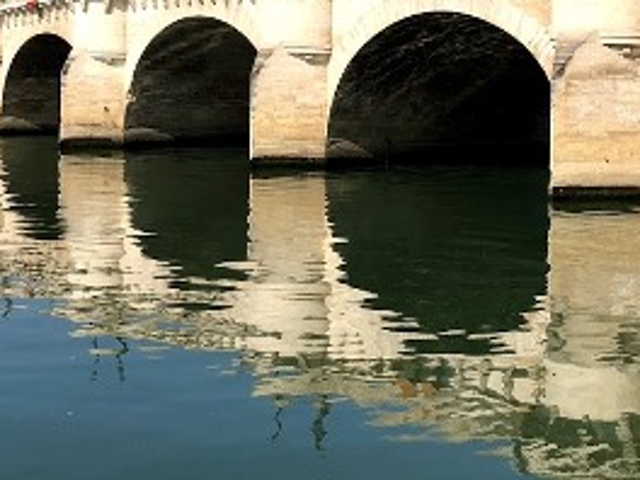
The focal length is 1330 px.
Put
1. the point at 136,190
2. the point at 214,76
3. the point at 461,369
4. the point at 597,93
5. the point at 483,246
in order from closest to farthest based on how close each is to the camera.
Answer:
the point at 461,369 < the point at 483,246 < the point at 597,93 < the point at 136,190 < the point at 214,76

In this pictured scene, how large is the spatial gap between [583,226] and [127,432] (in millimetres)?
19814

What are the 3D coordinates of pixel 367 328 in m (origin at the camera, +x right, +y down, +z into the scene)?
(0.74, 1.37, 20.79)

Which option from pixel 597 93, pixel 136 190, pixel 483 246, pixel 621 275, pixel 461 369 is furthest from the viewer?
pixel 136 190

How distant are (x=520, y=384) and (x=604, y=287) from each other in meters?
7.87

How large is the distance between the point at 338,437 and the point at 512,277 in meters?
11.9

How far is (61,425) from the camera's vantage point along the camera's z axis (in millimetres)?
15259

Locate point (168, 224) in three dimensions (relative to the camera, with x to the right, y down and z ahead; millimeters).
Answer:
(-3912, -429, 34863)

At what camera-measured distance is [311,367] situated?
17970 mm

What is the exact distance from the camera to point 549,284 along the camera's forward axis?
2496 centimetres

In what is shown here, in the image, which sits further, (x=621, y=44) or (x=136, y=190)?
(x=136, y=190)

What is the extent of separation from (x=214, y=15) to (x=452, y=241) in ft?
89.8

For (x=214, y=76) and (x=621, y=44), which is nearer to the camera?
(x=621, y=44)

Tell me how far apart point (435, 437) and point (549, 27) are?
88.2ft

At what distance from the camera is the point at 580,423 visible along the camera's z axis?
50.1 ft

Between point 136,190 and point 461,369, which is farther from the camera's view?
point 136,190

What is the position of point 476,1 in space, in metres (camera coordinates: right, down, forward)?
(4.98, -7.62, 41.70)

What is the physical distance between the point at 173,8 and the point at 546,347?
140 ft

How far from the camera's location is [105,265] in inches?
1082

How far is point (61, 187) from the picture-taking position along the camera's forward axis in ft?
151

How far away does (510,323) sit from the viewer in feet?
69.8

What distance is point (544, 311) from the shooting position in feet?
73.3

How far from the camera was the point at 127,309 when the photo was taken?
73.5 ft
